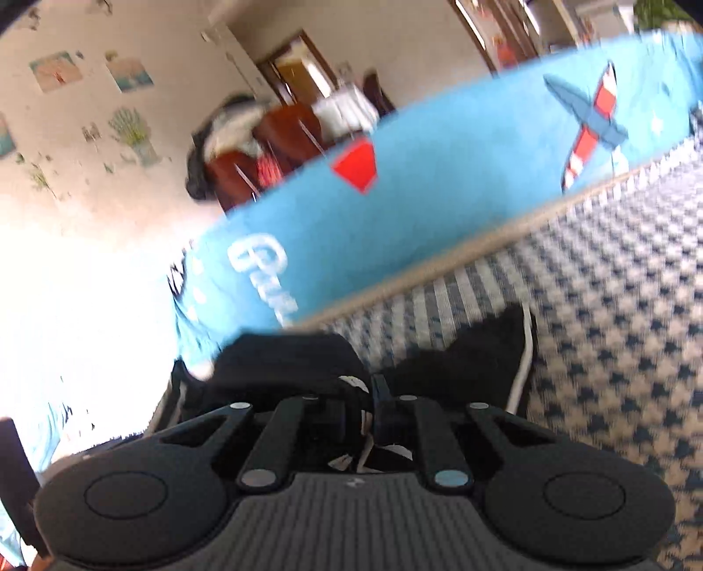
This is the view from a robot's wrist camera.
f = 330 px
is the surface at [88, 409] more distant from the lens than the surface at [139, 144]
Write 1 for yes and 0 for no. 0
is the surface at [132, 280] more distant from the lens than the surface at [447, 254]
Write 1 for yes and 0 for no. 1
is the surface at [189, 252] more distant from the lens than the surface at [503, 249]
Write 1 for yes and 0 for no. 1
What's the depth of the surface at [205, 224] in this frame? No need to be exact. 174 cm
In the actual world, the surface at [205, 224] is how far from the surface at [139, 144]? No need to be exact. 66 cm
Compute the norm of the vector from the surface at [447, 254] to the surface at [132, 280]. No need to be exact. 147 cm
